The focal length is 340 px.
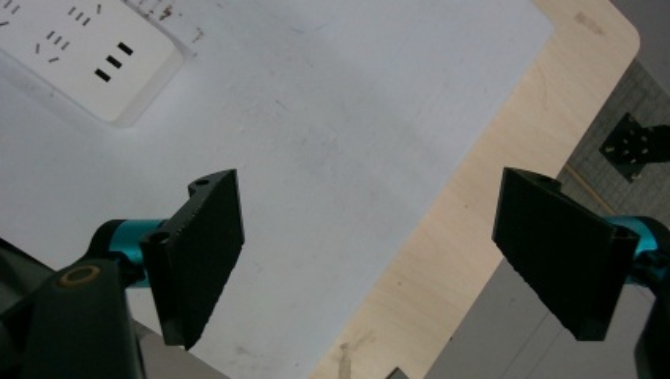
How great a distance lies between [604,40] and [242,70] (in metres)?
0.432

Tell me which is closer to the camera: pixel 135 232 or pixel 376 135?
pixel 135 232

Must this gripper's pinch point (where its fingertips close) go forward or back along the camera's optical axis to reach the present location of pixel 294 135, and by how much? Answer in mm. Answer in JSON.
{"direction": "forward", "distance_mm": 216}

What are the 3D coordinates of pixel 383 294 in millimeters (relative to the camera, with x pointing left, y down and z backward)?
(-52, 112, -363)

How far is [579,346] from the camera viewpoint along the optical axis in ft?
3.858

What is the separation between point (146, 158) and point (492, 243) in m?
0.367

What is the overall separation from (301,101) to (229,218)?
0.819 feet

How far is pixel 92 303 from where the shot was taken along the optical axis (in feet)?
0.181

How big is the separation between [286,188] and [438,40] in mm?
219

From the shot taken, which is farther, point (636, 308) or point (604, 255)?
point (636, 308)

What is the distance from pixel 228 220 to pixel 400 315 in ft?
1.038

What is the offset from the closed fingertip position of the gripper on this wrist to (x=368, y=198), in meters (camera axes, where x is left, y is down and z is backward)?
(-0.026, 0.003, -0.230)

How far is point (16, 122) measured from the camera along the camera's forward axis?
28.7cm

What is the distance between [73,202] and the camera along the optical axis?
29.6cm

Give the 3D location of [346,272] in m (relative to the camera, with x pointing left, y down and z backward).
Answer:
(-0.012, 0.082, -0.340)

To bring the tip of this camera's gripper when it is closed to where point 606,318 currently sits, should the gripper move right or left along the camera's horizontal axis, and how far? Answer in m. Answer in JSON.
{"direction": "right", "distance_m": 0.049}

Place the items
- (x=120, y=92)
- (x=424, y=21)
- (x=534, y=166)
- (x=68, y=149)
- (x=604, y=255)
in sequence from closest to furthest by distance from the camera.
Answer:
(x=604, y=255), (x=120, y=92), (x=68, y=149), (x=424, y=21), (x=534, y=166)

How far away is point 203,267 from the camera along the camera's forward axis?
0.080 m

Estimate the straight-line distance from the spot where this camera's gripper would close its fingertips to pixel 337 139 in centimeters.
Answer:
23.1

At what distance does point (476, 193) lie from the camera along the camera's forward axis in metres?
0.382

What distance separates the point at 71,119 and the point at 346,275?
0.284 meters

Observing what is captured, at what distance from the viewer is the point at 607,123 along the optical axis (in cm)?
117.9

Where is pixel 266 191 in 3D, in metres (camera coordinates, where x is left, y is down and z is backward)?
(0.064, 0.003, -0.325)

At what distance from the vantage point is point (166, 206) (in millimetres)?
309

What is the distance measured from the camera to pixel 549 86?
40.0 centimetres

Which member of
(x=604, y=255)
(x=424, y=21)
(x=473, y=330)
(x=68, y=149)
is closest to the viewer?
(x=604, y=255)

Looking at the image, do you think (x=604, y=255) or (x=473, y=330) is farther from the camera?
(x=473, y=330)
